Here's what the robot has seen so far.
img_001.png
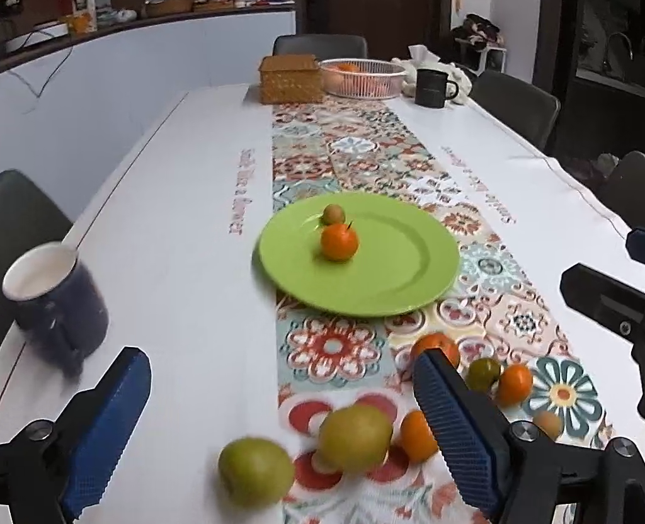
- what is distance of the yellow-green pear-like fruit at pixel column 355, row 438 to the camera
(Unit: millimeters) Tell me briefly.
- Depth: 224 mm.
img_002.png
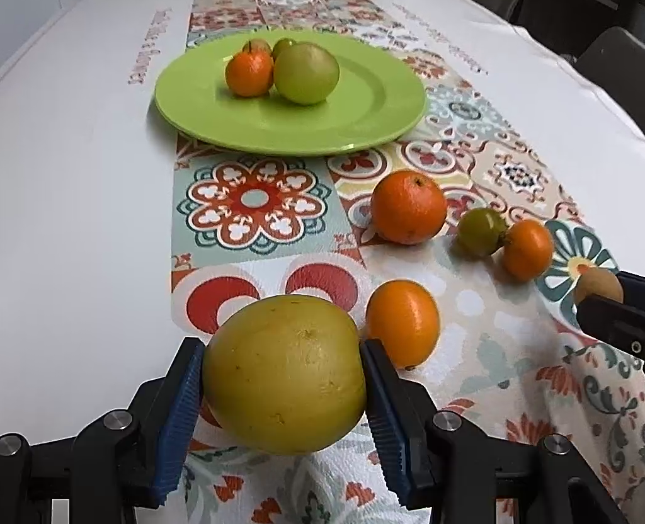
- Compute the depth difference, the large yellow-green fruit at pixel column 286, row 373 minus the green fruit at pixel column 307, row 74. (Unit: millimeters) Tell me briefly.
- I'd say -163 mm.
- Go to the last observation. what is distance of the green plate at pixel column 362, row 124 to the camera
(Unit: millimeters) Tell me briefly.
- Estimated at 265 mm.
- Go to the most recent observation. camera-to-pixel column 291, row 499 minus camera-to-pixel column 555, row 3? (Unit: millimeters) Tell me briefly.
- Roughly -1401 mm.
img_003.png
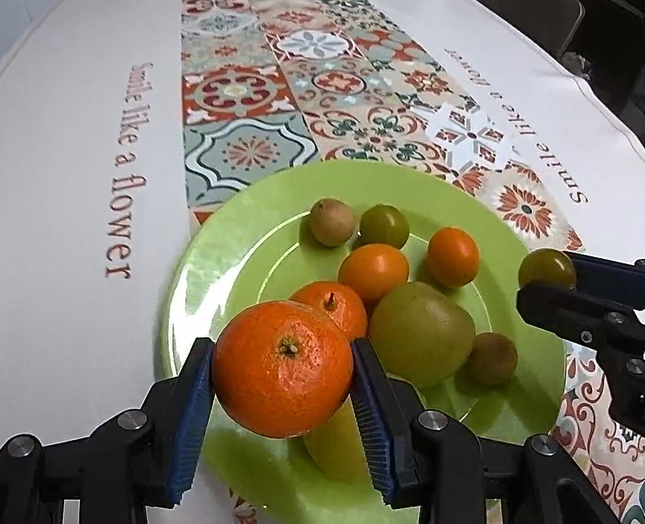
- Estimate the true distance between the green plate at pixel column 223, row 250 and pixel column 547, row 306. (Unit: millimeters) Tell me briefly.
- It's about 161 mm.
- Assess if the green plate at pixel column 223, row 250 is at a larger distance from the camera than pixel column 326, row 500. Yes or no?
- Yes
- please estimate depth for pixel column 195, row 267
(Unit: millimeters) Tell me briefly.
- 193 mm from the camera.
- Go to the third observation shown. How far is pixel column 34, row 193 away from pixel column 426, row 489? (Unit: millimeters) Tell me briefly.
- 312 mm
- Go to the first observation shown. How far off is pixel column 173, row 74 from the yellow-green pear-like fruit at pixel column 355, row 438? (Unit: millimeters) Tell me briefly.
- Roughly 2073 mm in a straight line.
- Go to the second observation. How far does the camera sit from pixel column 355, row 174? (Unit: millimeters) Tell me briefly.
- Approximately 248 mm.
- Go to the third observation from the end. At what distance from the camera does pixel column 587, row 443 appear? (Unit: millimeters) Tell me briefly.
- I'd say 247 mm.
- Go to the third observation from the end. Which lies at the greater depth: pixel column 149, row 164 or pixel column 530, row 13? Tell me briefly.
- Farther: pixel column 530, row 13
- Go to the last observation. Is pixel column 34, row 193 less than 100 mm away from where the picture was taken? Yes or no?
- No
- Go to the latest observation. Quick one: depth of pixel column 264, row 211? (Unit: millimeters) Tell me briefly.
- It's 223 mm away.
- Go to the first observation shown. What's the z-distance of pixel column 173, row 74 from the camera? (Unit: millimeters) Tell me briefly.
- It's 1781 mm away.
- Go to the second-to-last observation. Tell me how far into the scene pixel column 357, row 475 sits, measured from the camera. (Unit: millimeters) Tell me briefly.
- It's about 140 mm away.
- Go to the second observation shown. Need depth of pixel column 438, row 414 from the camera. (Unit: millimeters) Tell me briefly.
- Depth: 78 mm.
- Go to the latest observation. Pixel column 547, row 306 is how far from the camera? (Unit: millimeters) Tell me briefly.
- It's roughly 136 mm from the lens.
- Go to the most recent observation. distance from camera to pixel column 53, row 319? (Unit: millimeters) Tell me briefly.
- The camera is 186 mm from pixel column 53, row 319.
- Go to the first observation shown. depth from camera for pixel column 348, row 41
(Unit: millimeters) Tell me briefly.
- It's roughly 1335 mm from the lens.
